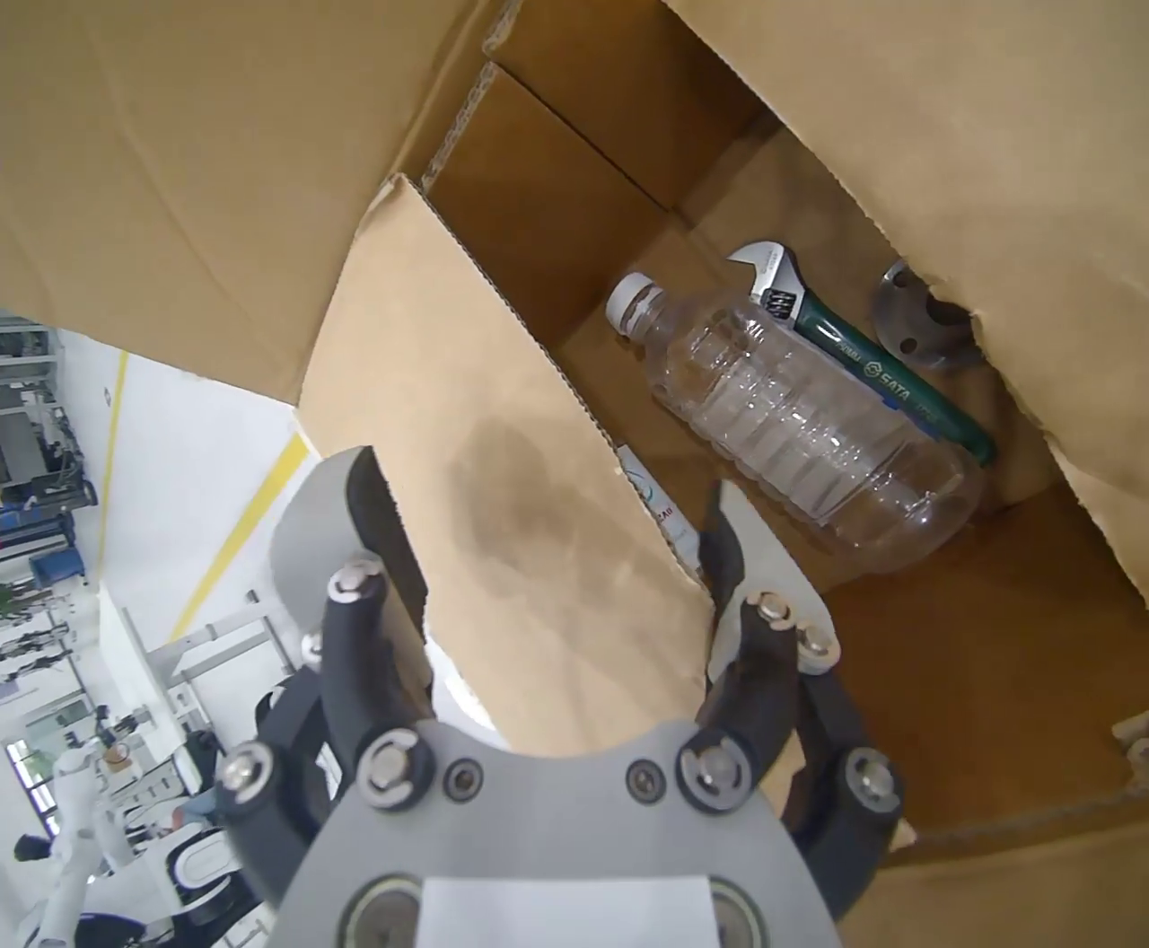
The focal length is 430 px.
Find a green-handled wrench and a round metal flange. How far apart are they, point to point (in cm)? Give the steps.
Green-handled wrench: pixel (779, 291), depth ≈ 19.7 cm
Round metal flange: pixel (923, 330), depth ≈ 17.0 cm
Offset across the image ≈ 5.4 cm
Depth offset = 19.7 - 17.0 = 2.7 cm
Total distance = √(offset across the image² + depth offset²) = √(5.4² + 2.7²) = 6.0 cm
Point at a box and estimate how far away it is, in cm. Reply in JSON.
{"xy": [521, 396], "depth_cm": 12.5}
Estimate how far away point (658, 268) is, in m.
0.233
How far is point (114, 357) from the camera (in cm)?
255.4
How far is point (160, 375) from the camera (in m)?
2.202
